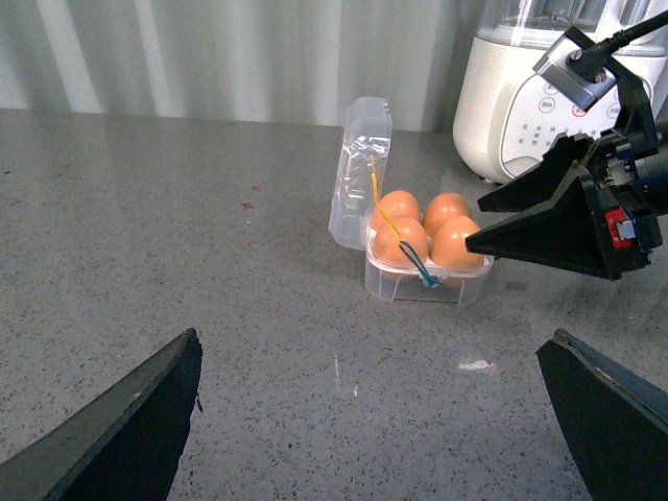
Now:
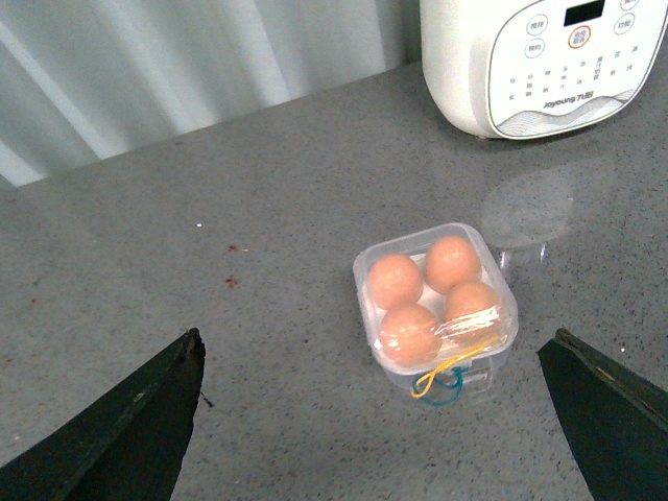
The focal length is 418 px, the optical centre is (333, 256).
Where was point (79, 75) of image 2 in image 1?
[177, 40]
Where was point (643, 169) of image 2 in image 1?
hidden
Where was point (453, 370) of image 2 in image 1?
[430, 277]
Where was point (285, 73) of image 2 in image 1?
[339, 102]
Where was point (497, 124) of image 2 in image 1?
[504, 161]
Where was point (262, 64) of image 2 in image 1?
[324, 87]
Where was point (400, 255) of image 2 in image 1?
[408, 193]
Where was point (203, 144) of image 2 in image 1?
[251, 130]
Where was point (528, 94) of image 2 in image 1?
[534, 142]
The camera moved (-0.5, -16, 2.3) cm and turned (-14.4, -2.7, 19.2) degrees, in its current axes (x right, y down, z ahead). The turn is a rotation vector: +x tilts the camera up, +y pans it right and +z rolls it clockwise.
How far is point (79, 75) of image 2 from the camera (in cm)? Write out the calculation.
In image 1: (177, 40)
Lens distortion: small
With the camera's turn undone = (177, 40) rotated by (14.4, 2.7, -19.2) degrees = (86, -32)
Disparity in y = -32 - 75 = -107 px
Pixels from centre = -32 - 256 = -288 px
Depth = (focal length × move down - pixels from centre × move ahead) / disparity = (418 × (-16) - (-288) × 2.3) / (-107) = (-6688 - (-662.4)) / (-107) = -6025.6 / (-107) = 56.3 cm
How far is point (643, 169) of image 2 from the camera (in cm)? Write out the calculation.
In image 1: hidden, so can't triangulate
Depth ≈ 38.6 cm
